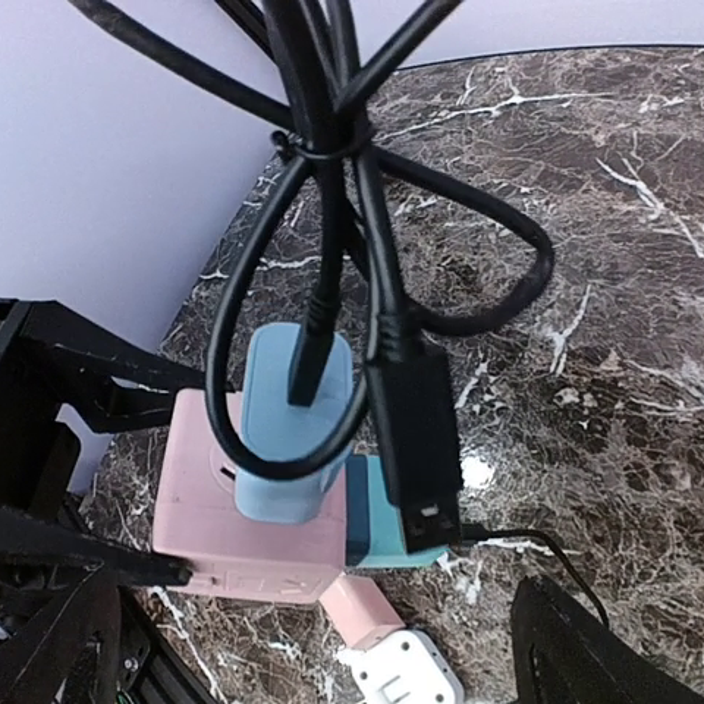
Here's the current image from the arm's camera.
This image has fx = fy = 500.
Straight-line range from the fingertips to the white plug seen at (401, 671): 22.1 cm.
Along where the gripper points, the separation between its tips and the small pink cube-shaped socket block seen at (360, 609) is 11.7 cm.
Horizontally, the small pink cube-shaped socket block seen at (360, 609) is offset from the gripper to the right.
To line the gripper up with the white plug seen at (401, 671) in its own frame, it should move 4.1 cm to the right and 19.7 cm down.
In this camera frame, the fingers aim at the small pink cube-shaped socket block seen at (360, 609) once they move down.
